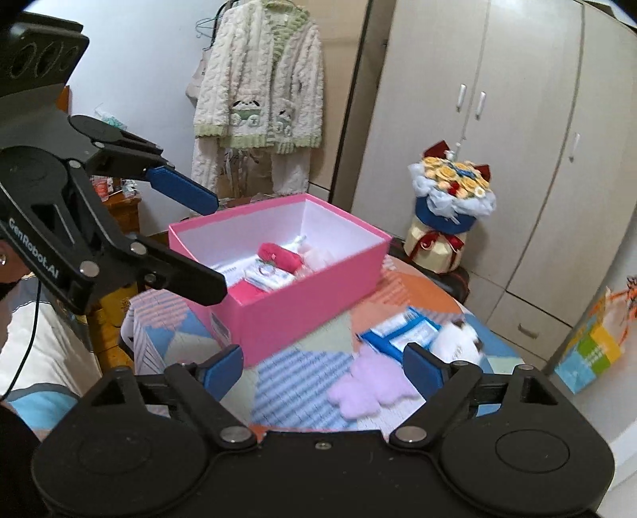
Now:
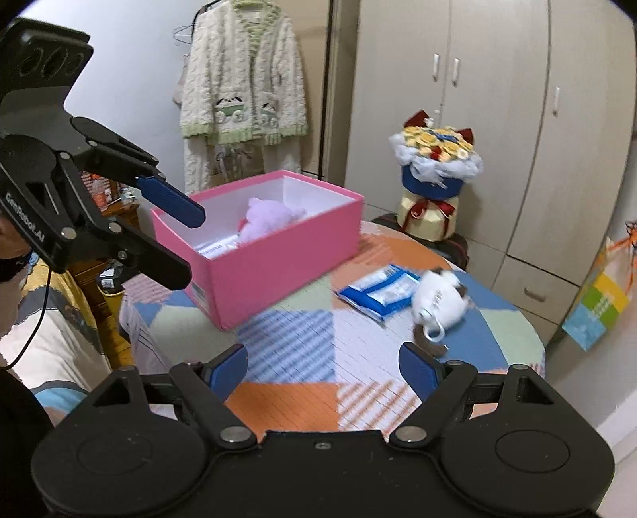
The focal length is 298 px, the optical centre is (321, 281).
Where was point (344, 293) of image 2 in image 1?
[365, 336]
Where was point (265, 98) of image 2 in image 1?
[283, 105]
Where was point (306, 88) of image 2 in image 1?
[325, 99]
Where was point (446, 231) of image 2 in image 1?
[452, 264]
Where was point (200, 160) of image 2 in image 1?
[209, 162]
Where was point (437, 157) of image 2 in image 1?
[454, 193]
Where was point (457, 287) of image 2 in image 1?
[475, 342]
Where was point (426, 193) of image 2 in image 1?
[438, 225]
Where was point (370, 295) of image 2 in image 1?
[392, 342]
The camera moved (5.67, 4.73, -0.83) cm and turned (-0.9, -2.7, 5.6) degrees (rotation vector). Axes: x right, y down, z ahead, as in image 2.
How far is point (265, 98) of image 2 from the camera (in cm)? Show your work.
Match in image 1: (283, 105)
Lens distortion: too large to triangulate
Depth ~ 106.5 cm
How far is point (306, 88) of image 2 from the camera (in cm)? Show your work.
Match in image 1: (325, 99)
Lens distortion: too large to triangulate
Depth ~ 116.1 cm
